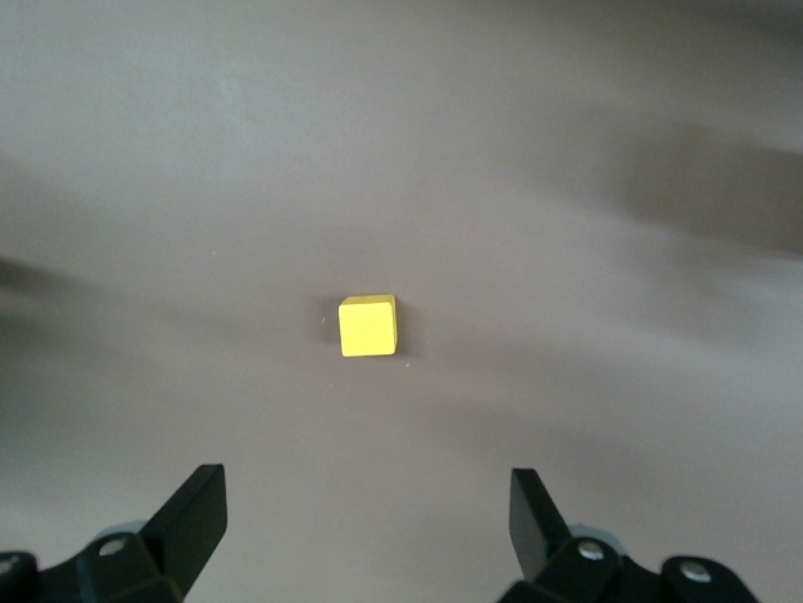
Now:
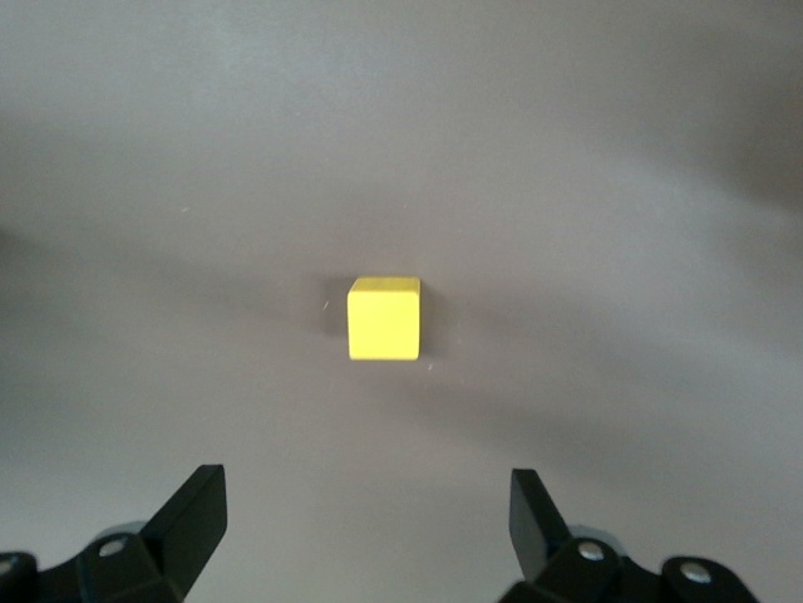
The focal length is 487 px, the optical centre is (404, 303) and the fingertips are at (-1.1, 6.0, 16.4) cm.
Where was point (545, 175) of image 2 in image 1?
[484, 212]
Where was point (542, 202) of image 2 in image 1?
[485, 233]
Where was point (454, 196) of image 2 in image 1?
[417, 231]
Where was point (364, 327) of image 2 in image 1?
[352, 330]
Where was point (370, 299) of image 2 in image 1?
[355, 309]
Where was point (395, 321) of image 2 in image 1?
[375, 324]
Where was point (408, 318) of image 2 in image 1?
[385, 320]
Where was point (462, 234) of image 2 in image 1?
[425, 259]
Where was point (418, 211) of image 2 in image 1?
[390, 244]
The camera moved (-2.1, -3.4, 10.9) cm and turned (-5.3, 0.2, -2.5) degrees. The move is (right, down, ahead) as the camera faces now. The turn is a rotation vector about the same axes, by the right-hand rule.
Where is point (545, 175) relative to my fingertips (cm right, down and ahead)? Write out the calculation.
Same point in image 1: (484, 212)
Lens distortion: small
With the camera's turn undone = (484, 212) rotated by (5.3, -0.2, 2.5) degrees = (489, 168)
Disparity in x = 489 − 545 = -56 px
Pixels from centre = 489 − 404 = 85 px
Depth = (focal length × move right − pixels from centre × move ahead) / disparity = (487 × (-2.1) − 85 × 10.9) / (-56) = (-1022.7 − 926.5) / (-56) = -1949.2 / (-56) = 34.8 cm
Right of the camera = (x − centre x) × depth / focal length = (545 − 404) × 34.8 / 487 = 10.1 cm
Down from the camera = (y − centre y) × depth / focal length = (175 − 303) × 34.8 / 487 = -9.1 cm
Offset = (right, down, depth) − fingertips = (10.1, -9.1, 34.8) − (-1.1, 6.0, 16.4) = (11.2, -15.1, 18.4) cm
Is that point where the fingertips would close? no
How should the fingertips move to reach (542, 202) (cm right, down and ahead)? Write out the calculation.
Same point in image 1: (485, 233)
Lens distortion: small
With the camera's turn undone = (485, 233) rotated by (5.3, -0.2, 2.5) degrees = (489, 190)
Disparity in x = 489 − 542 = -53 px
Pixels from centre = 489 − 404 = 85 px
Depth = (focal length × move right − pixels from centre × move ahead) / disparity = (487 × (-2.1) − 85 × 10.9) / (-53) = (-1022.7 − 926.5) / (-53) = -1949.2 / (-53) = 36.8 cm
Right of the camera = (x − centre x) × depth / focal length = (542 − 404) × 36.8 / 487 = 10.4 cm
Down from the camera = (y − centre y) × depth / focal length = (202 − 303) × 36.8 / 487 = -7.6 cm
Offset = (right, down, depth) − fingertips = (10.4, -7.6, 36.8) − (-1.1, 6.0, 16.4) = (11.5, -13.6, 20.4) cm
Is that point where the fingertips would close? no
